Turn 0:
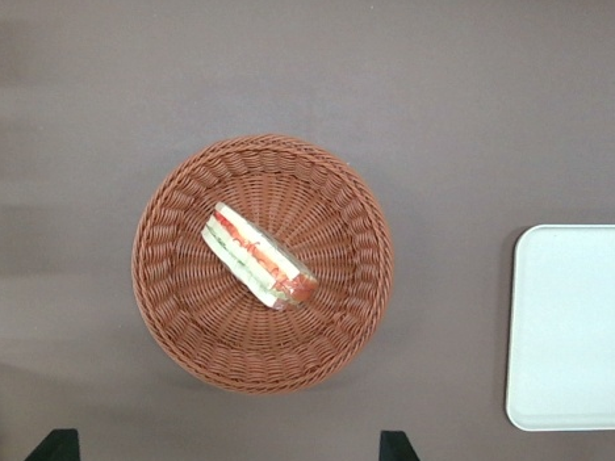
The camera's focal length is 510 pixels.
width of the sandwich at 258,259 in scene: 56 mm
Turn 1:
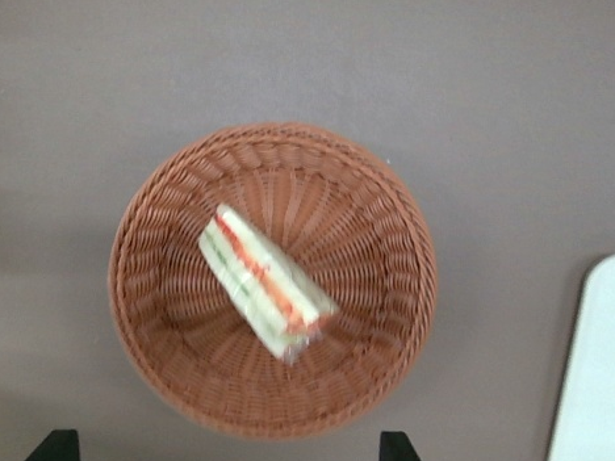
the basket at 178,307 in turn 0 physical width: 291 mm
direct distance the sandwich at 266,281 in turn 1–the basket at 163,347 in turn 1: 148 mm
